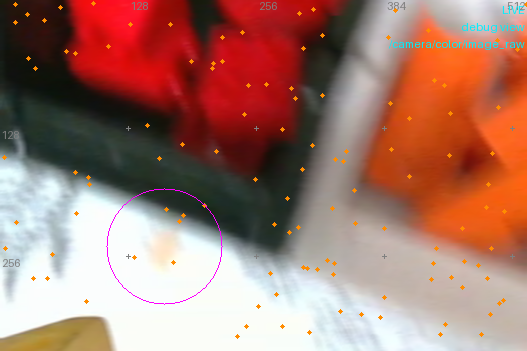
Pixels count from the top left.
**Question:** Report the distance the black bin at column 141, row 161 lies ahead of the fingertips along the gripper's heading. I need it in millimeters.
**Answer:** 92mm.

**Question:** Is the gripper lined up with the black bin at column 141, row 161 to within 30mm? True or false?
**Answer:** False.

